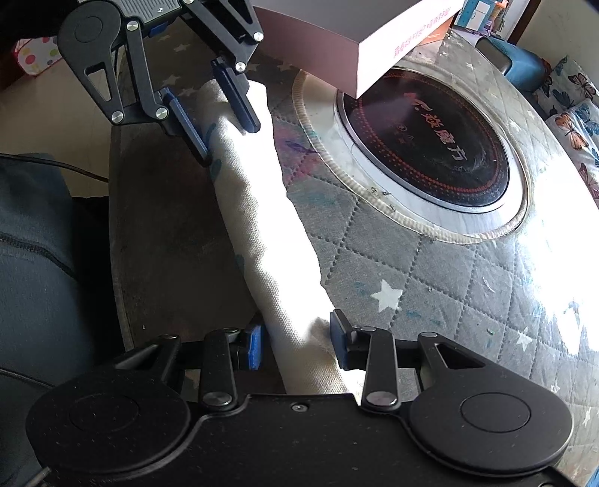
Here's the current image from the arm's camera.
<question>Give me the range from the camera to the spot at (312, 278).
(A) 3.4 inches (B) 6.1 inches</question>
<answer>B</answer>
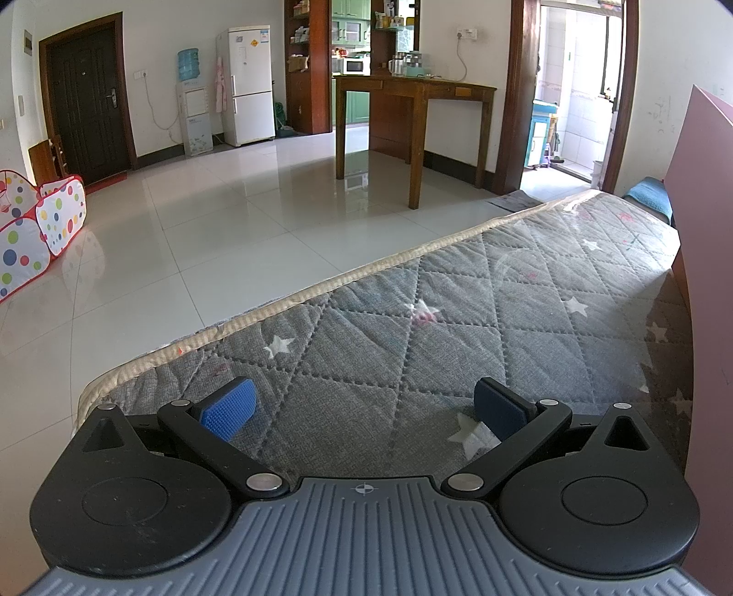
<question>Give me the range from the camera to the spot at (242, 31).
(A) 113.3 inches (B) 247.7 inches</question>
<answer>A</answer>
